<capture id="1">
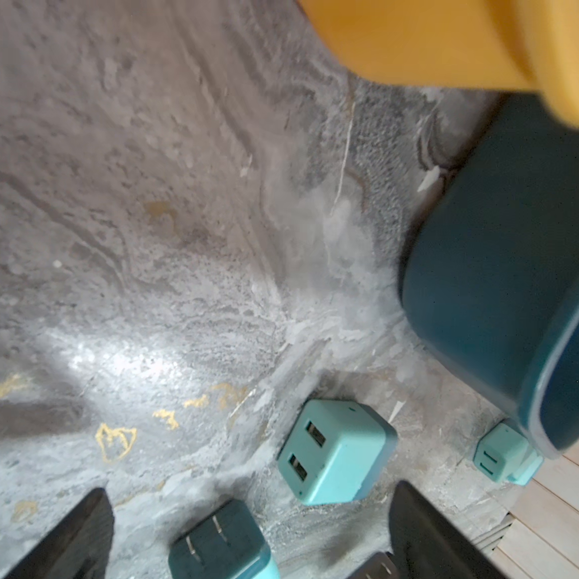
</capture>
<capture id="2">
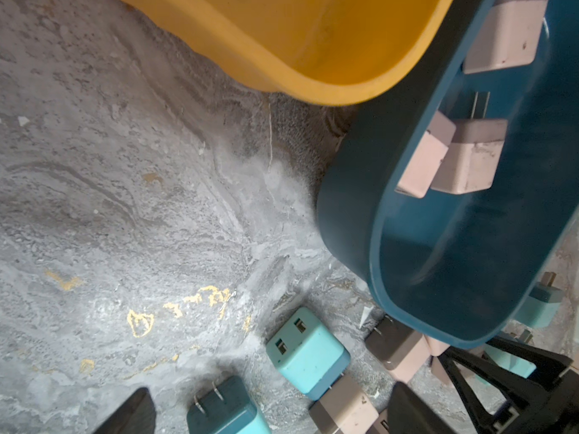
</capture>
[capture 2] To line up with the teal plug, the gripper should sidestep right.
